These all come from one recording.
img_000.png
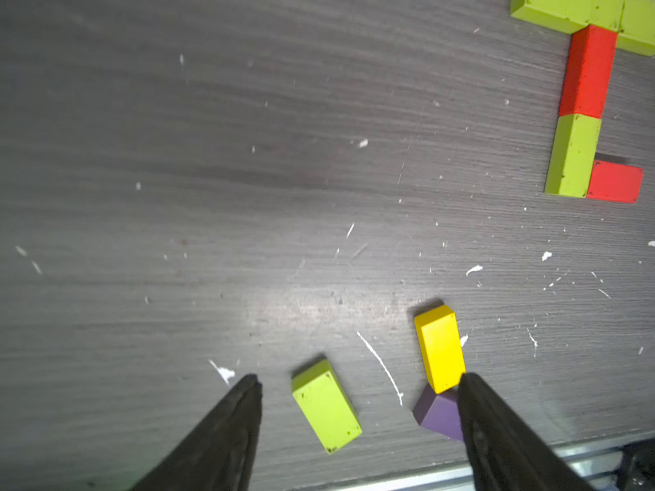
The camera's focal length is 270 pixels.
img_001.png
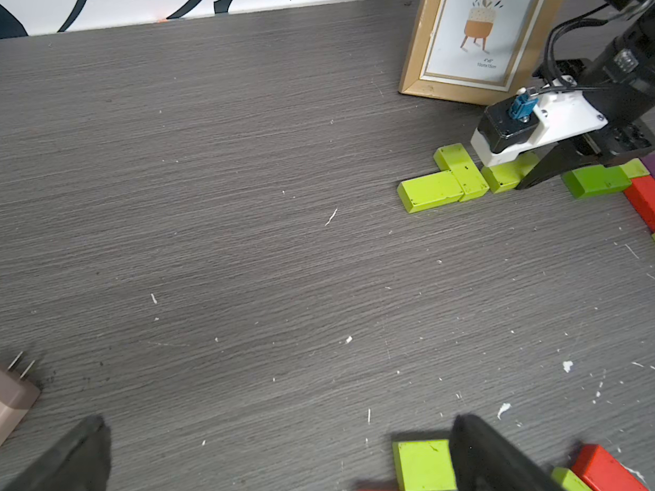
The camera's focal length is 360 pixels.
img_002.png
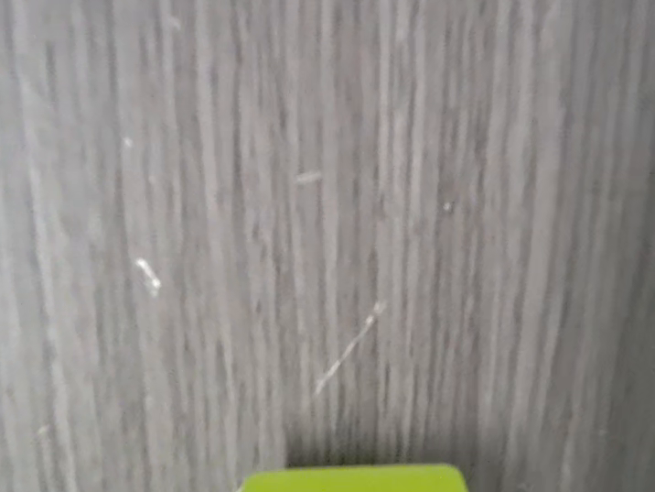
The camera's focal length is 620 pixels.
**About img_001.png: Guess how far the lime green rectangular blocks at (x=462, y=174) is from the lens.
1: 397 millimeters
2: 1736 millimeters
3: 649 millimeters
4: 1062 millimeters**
1

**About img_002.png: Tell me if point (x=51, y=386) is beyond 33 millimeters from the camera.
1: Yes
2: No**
1

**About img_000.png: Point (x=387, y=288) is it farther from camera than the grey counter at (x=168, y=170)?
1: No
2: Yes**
2

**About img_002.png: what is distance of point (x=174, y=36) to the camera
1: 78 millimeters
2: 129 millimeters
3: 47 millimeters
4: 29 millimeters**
1

